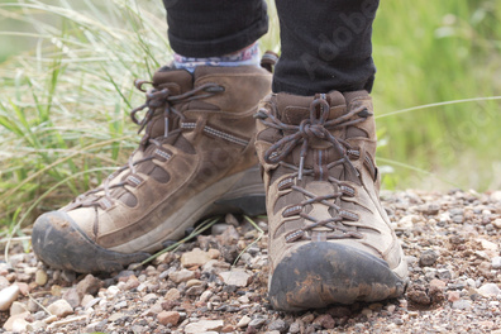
what is distance of the patterned sock located at [220, 61] to the camera
Report lengths in centimeters. Digits only.
81.4
I want the one farther from the camera, the boot toe cap located at [330, 277] or the brown leather hiking boot located at [166, 172].
brown leather hiking boot
How long is the boot toe cap located at [330, 277] physically in centimeters? Digits only.
9.8
